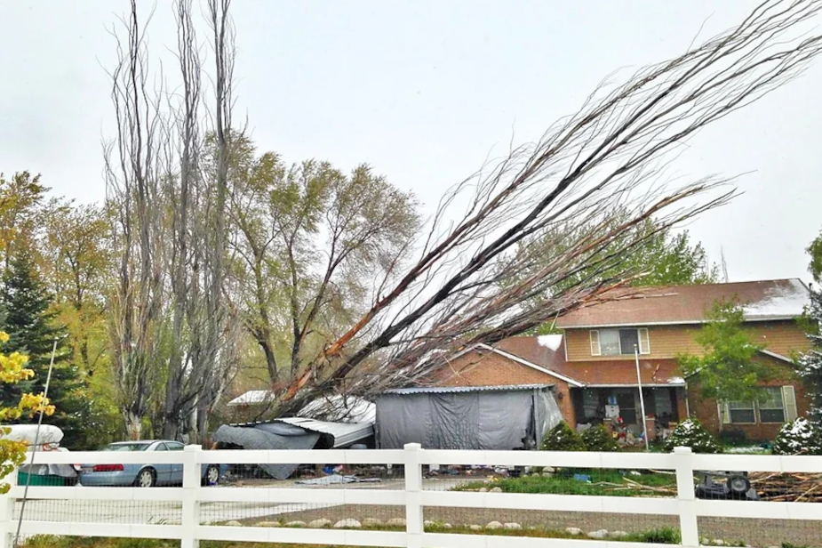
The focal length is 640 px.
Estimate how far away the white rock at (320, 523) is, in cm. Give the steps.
Edges: (308, 523), (332, 523)
Physical span: about 21.3 cm
Apparent span = 332 - 308 = 24 px
Distance from the camera = focal length * physical span / apparent span = 640 * 21.3 / 24 = 568.0 cm
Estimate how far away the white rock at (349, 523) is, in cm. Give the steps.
Edges: (333, 525), (361, 525)
Physical span: about 24.2 cm
Apparent span = 361 - 333 = 28 px
Distance from the camera = focal length * physical span / apparent span = 640 * 24.2 / 28 = 553.1 cm
